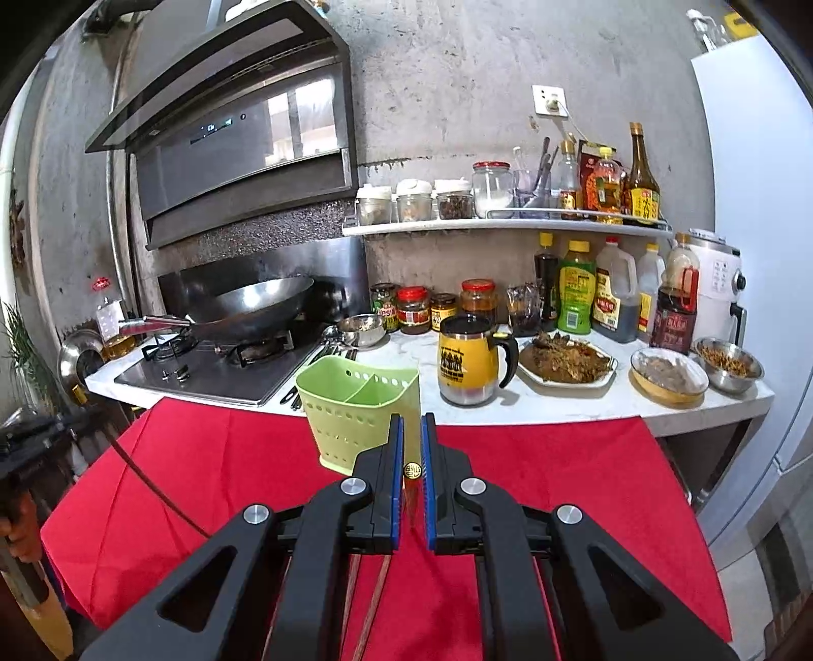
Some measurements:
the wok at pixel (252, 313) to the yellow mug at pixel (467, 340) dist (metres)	0.429
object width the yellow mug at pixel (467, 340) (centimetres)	12.4
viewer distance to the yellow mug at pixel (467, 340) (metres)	0.465
